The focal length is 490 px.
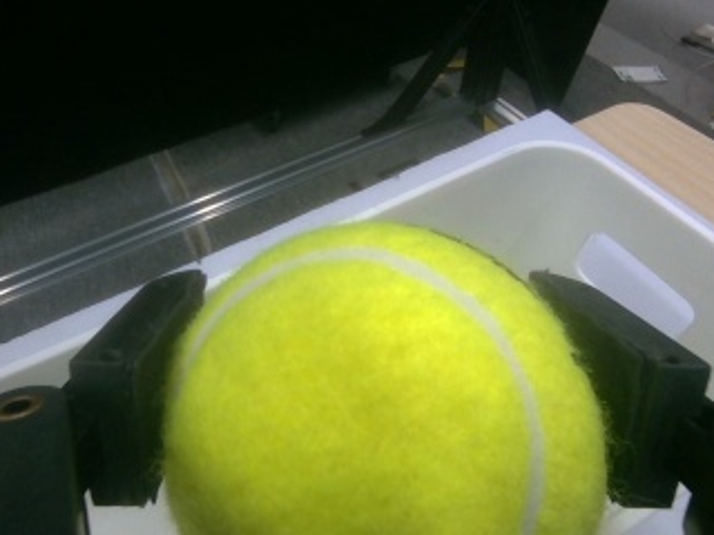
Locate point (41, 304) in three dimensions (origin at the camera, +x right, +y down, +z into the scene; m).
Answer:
(-0.685, 0.080, 0.996)

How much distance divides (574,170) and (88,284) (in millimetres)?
1095

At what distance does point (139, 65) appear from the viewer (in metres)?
0.927

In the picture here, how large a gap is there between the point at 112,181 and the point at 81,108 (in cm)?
31.6

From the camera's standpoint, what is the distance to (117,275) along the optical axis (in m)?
1.053

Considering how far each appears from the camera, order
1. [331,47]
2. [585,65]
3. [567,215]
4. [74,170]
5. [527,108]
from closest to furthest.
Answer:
[567,215] < [74,170] < [331,47] < [527,108] < [585,65]

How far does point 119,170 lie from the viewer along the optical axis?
48.80 inches

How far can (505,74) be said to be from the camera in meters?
1.398

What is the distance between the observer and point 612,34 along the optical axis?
1.724 meters

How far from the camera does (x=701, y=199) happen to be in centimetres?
32.0

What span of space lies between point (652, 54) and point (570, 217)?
183.5cm

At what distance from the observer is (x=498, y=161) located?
0.162 meters

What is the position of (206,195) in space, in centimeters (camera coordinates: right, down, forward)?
(-37.7, -18.1, 118.6)

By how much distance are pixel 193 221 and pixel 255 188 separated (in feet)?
0.582

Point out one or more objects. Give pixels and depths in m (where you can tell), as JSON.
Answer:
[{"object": "yellow tennis ball", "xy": [373, 391]}, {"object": "white bin", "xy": [520, 201], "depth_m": 0.181}]

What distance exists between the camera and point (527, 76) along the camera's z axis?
48.72 inches

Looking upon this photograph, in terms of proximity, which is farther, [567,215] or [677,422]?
[567,215]

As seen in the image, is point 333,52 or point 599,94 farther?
point 599,94
